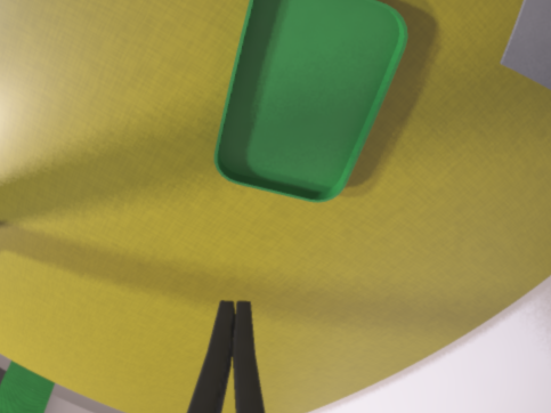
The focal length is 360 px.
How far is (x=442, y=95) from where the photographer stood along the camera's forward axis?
0.673ft

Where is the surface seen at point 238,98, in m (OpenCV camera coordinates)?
(-0.022, -0.065, 0.211)

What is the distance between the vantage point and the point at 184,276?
1.045ft

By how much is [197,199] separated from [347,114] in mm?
124

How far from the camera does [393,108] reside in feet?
0.701

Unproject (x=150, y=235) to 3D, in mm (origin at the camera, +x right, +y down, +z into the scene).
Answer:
(-105, 25, 288)

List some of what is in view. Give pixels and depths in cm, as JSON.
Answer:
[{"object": "tray", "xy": [306, 86], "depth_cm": 20.4}]

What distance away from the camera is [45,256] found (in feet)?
1.034

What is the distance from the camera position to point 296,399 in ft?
1.619

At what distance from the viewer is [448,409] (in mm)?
488

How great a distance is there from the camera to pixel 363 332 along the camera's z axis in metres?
0.368

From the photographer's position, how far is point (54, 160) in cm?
24.4

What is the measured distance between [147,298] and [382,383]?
1.722ft

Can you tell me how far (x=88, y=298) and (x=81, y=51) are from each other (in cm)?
27.2
